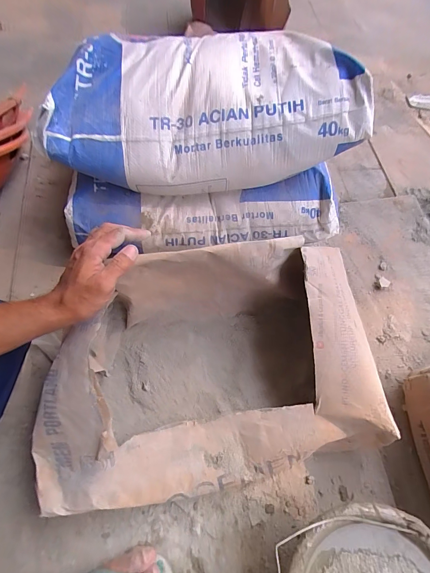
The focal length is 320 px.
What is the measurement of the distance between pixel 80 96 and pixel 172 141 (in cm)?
17.7

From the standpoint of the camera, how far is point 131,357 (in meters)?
0.638

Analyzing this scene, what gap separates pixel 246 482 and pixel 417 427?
1.089ft

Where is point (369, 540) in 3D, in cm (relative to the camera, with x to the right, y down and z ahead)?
(20.8, 34.3, 42.7)

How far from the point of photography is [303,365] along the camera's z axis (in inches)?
25.63

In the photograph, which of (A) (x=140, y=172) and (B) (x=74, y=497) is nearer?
(B) (x=74, y=497)

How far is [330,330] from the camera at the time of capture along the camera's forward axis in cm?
50.7

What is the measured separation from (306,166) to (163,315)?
1.345ft

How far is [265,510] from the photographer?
1.817ft

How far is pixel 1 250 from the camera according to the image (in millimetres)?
752

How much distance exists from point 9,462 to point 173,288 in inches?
16.54

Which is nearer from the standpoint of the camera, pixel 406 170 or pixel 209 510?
pixel 209 510

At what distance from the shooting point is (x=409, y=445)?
2.019 ft

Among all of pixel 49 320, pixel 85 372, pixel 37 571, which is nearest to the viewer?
pixel 49 320

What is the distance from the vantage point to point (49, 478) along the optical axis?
470 mm

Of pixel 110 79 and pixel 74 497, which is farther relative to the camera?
pixel 110 79

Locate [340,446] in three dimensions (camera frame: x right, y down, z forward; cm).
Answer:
(22.2, 28.4, 56.6)

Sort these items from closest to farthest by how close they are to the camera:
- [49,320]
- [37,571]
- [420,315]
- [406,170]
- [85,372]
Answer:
1. [49,320]
2. [85,372]
3. [37,571]
4. [420,315]
5. [406,170]

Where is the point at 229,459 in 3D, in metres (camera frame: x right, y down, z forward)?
(0.025, 0.290, 0.538)

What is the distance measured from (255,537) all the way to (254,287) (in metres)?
0.430

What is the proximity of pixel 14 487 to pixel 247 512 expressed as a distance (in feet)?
1.311

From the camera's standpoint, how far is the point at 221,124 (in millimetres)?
574

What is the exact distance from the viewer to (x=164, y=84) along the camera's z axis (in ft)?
1.902
